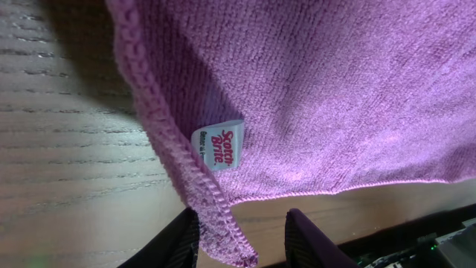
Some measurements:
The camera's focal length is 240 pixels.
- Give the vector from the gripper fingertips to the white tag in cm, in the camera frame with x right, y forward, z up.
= (-0.8, 0.0, 3.1)
